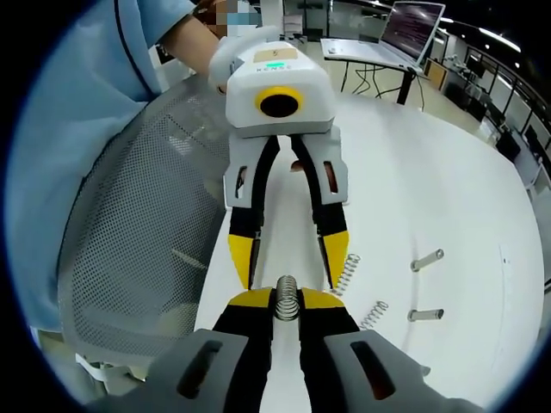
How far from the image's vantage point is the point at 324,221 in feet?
0.446

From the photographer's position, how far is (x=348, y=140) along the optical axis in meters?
0.317

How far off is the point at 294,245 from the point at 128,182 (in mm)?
225

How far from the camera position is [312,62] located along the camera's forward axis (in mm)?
75

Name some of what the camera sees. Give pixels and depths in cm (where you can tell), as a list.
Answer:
- mesh chair [147,216]
- spring [286,297]: 10.1 cm

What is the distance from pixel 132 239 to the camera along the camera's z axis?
0.525 ft

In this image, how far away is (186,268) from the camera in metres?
0.226

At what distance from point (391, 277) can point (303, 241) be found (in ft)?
0.411

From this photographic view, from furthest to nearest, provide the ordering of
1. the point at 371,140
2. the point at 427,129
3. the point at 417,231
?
the point at 427,129 > the point at 371,140 > the point at 417,231

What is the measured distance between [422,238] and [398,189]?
8.9 cm

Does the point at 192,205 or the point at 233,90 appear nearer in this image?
the point at 233,90

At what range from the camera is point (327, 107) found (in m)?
0.099

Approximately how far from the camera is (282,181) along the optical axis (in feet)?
0.903

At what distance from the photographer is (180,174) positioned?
23.8cm

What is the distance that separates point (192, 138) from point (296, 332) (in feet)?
1.021

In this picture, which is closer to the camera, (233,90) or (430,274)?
(233,90)

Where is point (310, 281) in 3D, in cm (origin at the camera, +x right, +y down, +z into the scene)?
(3.2, 8.3, 19.9)

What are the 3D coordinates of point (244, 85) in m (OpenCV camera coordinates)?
(-0.020, -0.066, 0.079)
